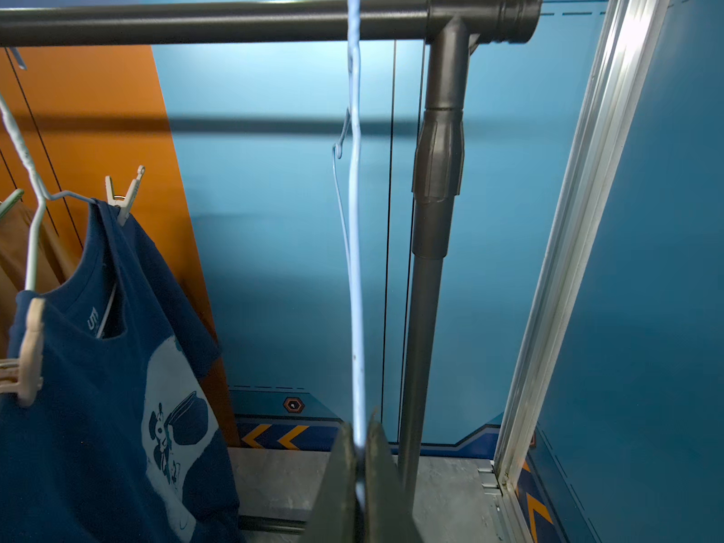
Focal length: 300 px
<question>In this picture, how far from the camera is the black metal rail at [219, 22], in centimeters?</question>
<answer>18 centimeters from the camera.</answer>
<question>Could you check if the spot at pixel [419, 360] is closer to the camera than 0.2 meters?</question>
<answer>nope</answer>
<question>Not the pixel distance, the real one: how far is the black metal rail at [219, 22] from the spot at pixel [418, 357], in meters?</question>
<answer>The distance is about 0.26 meters.</answer>
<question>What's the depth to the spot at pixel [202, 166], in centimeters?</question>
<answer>Around 46 centimeters.</answer>
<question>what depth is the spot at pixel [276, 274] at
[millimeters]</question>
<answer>It's roughly 530 millimeters from the lens.</answer>
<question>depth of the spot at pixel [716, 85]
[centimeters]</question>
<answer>Estimated at 28 centimeters.</answer>
